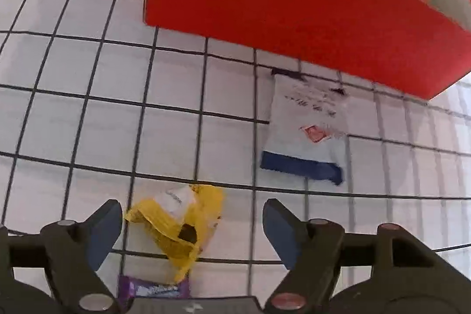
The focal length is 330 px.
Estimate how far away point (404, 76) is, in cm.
23.8
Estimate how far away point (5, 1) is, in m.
0.23
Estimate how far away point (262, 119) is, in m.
0.23
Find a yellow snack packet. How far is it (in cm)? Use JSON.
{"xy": [180, 219], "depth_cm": 17.3}
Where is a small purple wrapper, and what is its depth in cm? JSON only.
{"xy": [131, 287], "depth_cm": 16.7}
